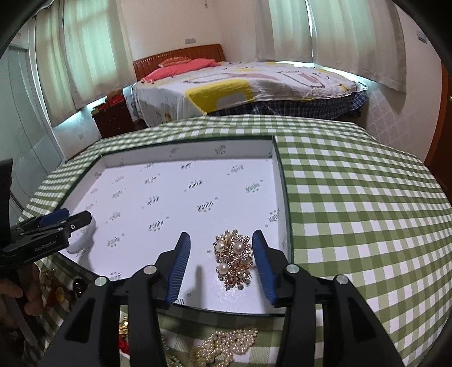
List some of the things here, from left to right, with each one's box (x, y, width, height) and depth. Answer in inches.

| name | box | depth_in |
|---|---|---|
| white shallow box | [61, 138, 231, 176] | 8.4 |
| dark wooden nightstand | [93, 100, 43, 38] | 65.8 |
| bed | [130, 44, 237, 82] | 17.9 |
| red pillow | [141, 59, 80, 24] | 64.9 |
| red pillow | [158, 56, 34, 12] | 63.6 |
| gold pearl brooch | [213, 230, 40, 60] | 5.2 |

